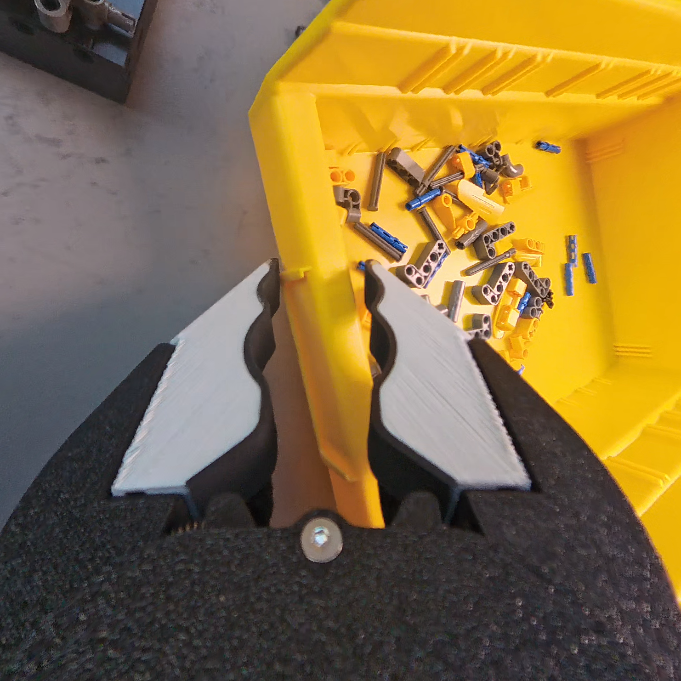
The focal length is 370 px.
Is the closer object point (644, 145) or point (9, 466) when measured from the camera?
point (9, 466)

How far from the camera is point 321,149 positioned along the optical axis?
4.67 inches

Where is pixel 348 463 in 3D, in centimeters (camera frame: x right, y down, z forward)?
(0.2, 4.3, 13.9)

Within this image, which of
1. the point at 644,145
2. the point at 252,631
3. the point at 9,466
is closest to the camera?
the point at 252,631

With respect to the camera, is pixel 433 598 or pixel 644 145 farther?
pixel 644 145

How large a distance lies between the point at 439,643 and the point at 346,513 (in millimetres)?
112

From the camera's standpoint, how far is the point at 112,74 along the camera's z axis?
0.372ft

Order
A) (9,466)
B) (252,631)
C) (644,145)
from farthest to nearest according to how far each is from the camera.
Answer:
(644,145)
(9,466)
(252,631)

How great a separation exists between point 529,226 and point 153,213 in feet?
0.761

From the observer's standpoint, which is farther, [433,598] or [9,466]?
[9,466]

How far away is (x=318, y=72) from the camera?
108mm

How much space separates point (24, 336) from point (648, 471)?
28.4cm

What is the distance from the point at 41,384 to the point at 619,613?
0.162m

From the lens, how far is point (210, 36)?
143 millimetres

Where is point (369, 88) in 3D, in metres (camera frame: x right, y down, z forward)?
(0.010, -0.090, 0.123)

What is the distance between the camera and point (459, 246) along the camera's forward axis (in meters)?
0.213

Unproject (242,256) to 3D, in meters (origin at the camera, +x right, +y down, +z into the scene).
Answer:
(-0.044, -0.039, 0.160)

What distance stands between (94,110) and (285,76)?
0.257 ft

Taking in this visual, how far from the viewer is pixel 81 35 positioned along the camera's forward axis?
4.05 inches

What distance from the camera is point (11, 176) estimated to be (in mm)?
117

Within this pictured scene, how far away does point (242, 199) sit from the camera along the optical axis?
0.157 metres

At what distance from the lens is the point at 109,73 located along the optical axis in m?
0.113

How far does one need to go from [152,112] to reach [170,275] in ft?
0.216
